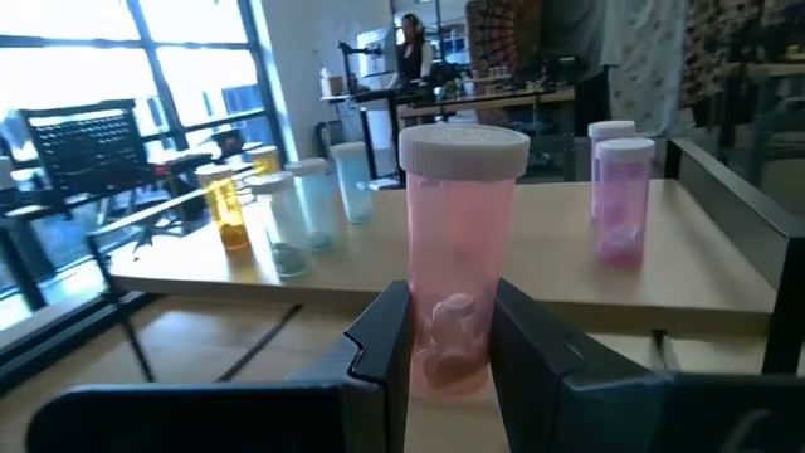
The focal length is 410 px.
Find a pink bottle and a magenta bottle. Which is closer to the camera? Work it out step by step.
Pink bottle: pixel (624, 155), depth ~ 20.0 cm
Magenta bottle: pixel (605, 130), depth ~ 24.9 cm
Depths: 20.0 < 24.9
Closer to the camera: pink bottle
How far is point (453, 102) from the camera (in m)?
3.03
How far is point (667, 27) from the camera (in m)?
4.31
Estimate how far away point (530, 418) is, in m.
0.07
